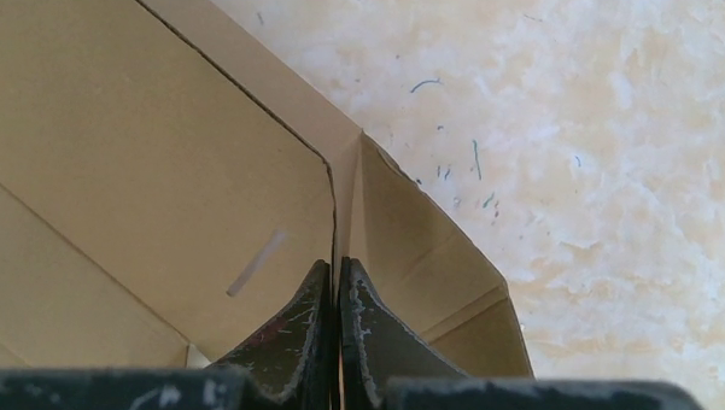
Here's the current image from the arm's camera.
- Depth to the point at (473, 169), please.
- about 315 mm
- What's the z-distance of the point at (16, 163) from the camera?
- about 258 mm
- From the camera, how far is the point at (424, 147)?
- about 311 mm
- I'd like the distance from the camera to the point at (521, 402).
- about 33 mm
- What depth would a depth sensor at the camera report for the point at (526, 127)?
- about 323 mm
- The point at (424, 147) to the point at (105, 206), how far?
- about 176 mm
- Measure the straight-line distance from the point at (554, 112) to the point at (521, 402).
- about 322 mm
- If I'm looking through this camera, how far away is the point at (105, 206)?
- about 248 mm
